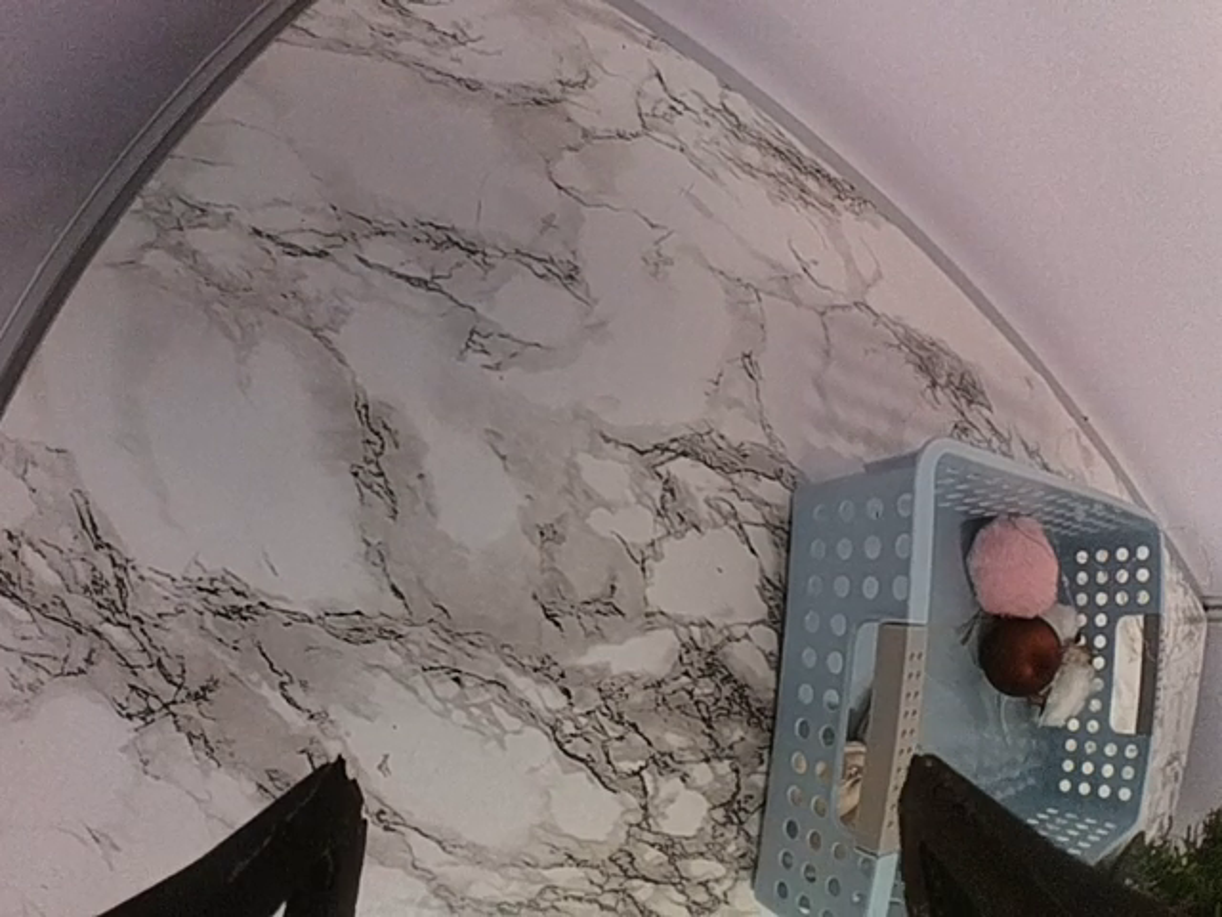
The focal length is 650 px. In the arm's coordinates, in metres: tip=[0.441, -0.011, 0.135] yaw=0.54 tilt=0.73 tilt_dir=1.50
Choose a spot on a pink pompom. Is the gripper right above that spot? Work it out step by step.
Pink pompom: pixel (1012, 562)
Going straight down, the gripper lands at: (458, 679)
Offset right in the picture ≈ 0.275 m
Offset up in the picture ≈ 0.031 m
Picture right, in the arm's axes = (cos(yaw), sin(yaw)) = (cos(0.54), sin(0.54)) = (0.858, 0.514)
Picture up, in the arm's axes = (-sin(yaw), cos(yaw)) = (-0.514, 0.858)
Move = offset right * picture right + offset up * picture up = 0.275 * (0.858, 0.514) + 0.031 * (-0.514, 0.858) = (0.220, 0.168) m
Goal = tip + move = (0.441, -0.011) + (0.220, 0.168) = (0.661, 0.157) m
Length of the move = sqrt(0.220^2 + 0.168^2) = 0.277 m
Lined up (within 0.02 m)? 0.277 >= 0.02, so no
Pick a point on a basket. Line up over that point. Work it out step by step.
Basket: pixel (881, 606)
Going straight down, the gripper lands at: (458, 679)
Offset right in the picture ≈ 0.130 m
Offset up in the picture ≈ 0.021 m
Picture right, in the arm's axes = (cos(yaw), sin(yaw)) = (cos(0.54), sin(0.54)) = (0.858, 0.514)
Picture up, in the arm's axes = (-sin(yaw), cos(yaw)) = (-0.514, 0.858)
Move = offset right * picture right + offset up * picture up = 0.130 * (0.858, 0.514) + 0.021 * (-0.514, 0.858) = (0.101, 0.085) m
Goal = tip + move = (0.441, -0.011) + (0.101, 0.085) = (0.542, 0.074) m
Length of the move = sqrt(0.101^2 + 0.085^2) = 0.132 m
Lined up before the move (within 0.02 m)? 0.132 >= 0.02, so no
